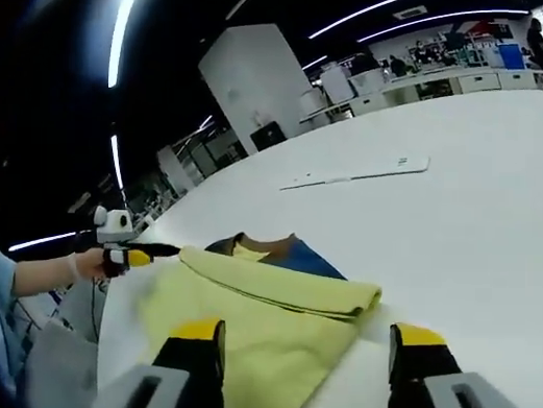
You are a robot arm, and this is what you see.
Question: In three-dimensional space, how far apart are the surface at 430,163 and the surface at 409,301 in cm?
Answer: 21.3 cm.

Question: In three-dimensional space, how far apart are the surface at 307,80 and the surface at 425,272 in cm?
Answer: 353.6 cm.

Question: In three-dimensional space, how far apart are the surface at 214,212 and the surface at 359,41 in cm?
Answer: 623.9 cm.

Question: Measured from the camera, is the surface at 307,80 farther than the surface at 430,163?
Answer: Yep.

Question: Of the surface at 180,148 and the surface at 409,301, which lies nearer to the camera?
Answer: The surface at 409,301.

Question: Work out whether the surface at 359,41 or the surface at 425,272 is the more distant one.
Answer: The surface at 359,41.

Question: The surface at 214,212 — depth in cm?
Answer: 62.2 cm.

